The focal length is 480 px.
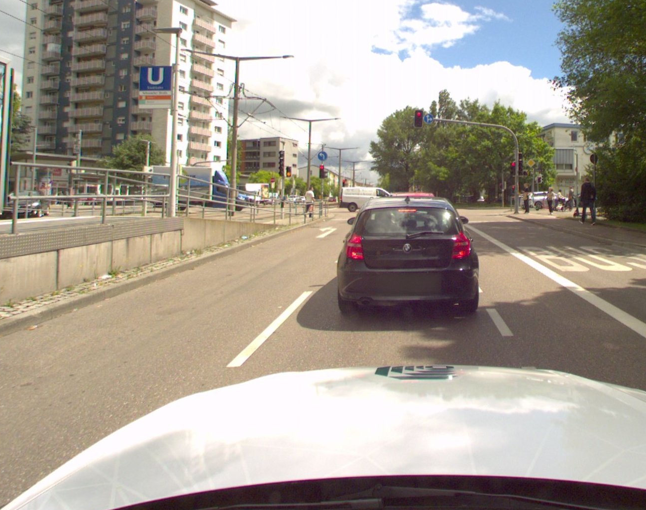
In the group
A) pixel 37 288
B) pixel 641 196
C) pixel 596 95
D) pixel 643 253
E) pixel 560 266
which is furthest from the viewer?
pixel 641 196

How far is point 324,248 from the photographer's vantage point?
42.4ft

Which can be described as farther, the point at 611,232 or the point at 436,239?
the point at 611,232

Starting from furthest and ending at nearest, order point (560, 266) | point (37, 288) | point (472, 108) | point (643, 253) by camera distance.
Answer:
point (472, 108) > point (643, 253) > point (560, 266) > point (37, 288)

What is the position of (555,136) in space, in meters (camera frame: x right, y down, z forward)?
(29.91, -14.70, 56.38)

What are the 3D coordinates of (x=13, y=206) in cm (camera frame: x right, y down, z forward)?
(-376, -67, 680)

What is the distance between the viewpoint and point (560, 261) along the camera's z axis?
9.38 meters

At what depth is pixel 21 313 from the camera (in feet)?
21.0

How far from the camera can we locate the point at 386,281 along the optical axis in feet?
17.5

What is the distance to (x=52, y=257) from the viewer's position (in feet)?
24.3

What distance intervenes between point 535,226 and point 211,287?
14704 mm

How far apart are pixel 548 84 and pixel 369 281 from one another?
1330 centimetres

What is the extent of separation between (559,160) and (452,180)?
15.0 m

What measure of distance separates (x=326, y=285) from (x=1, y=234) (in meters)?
4.18

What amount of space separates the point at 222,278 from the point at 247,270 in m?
0.84

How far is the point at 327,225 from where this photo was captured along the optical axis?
72.0ft

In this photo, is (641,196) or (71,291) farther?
(641,196)

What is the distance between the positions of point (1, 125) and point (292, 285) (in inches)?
166

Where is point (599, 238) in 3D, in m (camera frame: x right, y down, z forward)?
(8.05, -0.41, 12.92)

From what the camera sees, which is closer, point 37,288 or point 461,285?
point 461,285

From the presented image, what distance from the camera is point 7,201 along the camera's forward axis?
6.71 metres

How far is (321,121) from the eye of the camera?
52635mm

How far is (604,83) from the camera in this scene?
39.4ft
